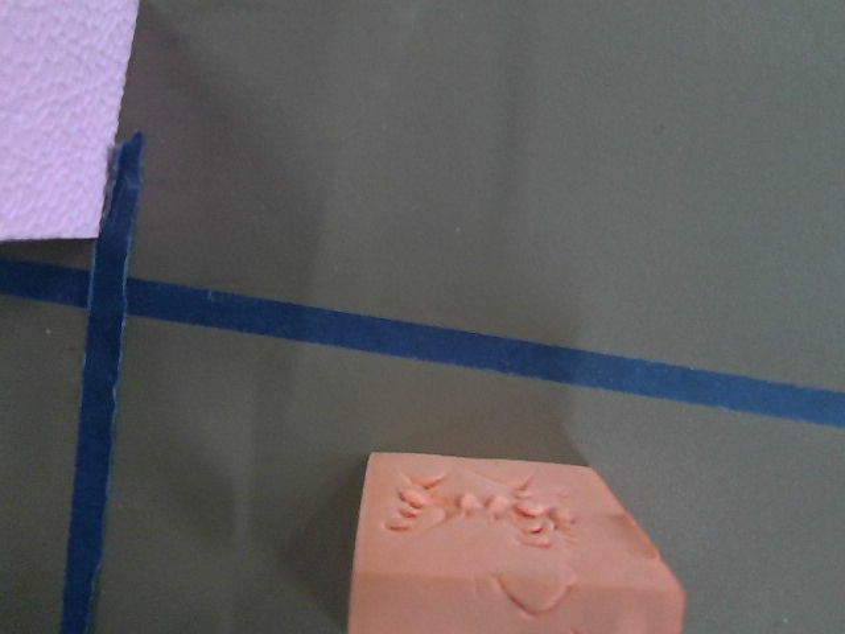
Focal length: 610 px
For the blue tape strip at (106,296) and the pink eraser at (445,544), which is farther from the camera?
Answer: The blue tape strip
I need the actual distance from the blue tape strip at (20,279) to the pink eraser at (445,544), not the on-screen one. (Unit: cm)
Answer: 12.6 cm
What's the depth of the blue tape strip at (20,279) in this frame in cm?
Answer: 15.7 cm
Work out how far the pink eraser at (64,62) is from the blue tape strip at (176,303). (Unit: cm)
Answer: 6.0 cm
